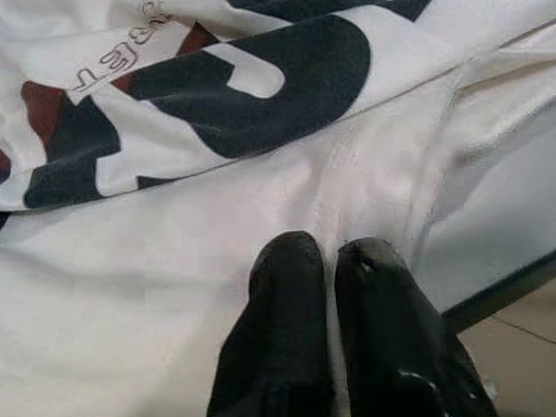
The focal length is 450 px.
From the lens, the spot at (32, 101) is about 18cm away.
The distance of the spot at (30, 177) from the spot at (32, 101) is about 4cm.
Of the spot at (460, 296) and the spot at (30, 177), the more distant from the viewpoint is the spot at (30, 177).
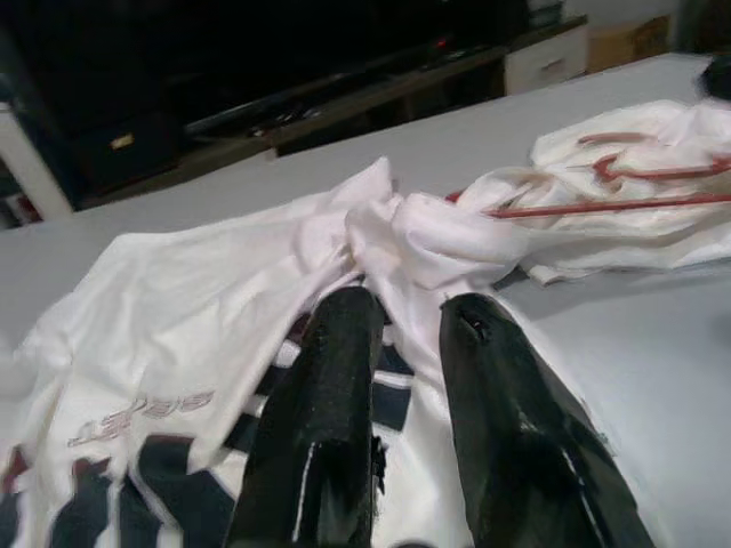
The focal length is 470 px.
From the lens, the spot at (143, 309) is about 41cm away.
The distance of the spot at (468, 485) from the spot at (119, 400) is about 29cm.
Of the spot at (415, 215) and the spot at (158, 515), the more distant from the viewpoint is the spot at (415, 215).
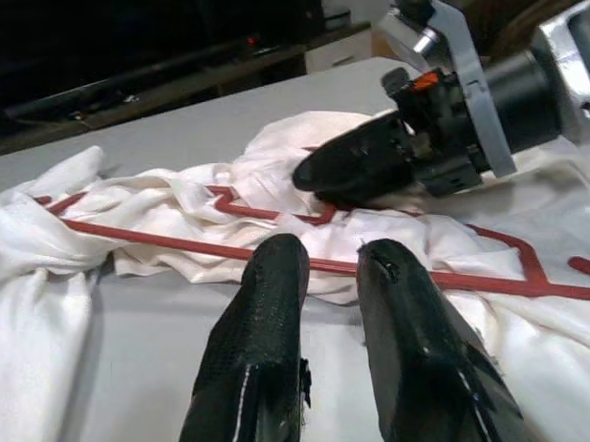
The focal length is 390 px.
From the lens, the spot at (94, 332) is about 23cm away.
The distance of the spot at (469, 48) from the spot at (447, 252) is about 11cm.
